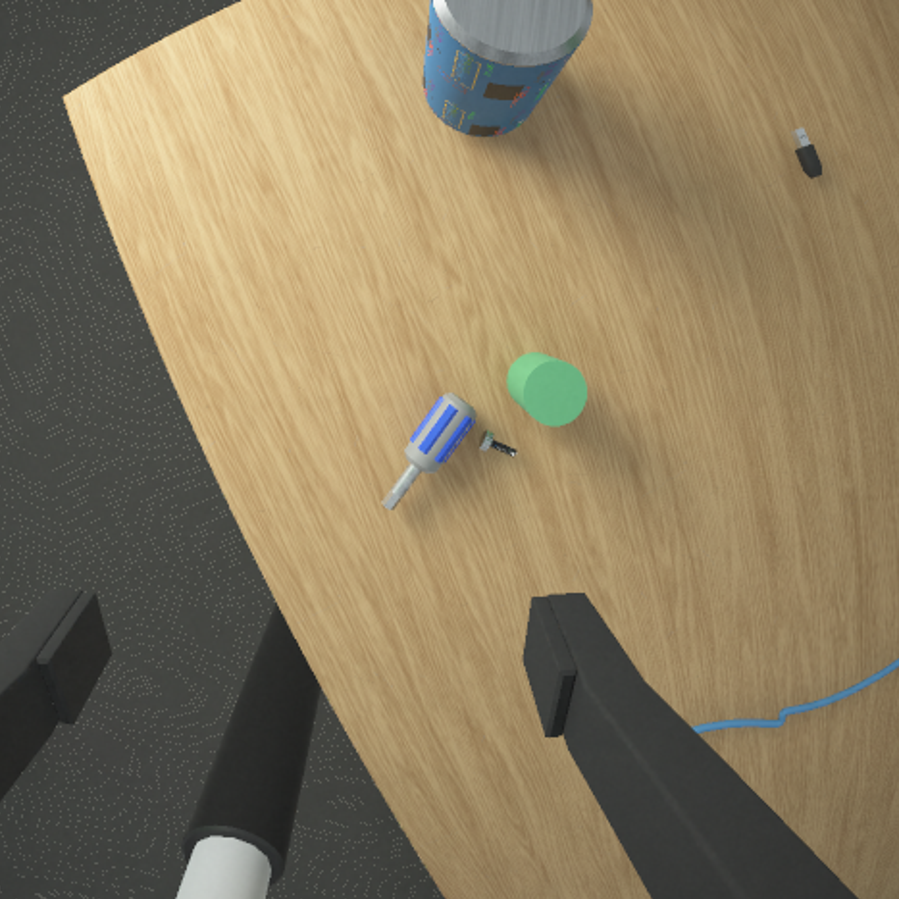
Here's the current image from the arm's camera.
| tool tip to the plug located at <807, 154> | 41.6cm. |
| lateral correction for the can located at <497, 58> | Right. |
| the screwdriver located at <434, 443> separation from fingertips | 26.3cm. |
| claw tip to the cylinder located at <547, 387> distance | 24.7cm. |
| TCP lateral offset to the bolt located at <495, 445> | 7.8cm to the right. |
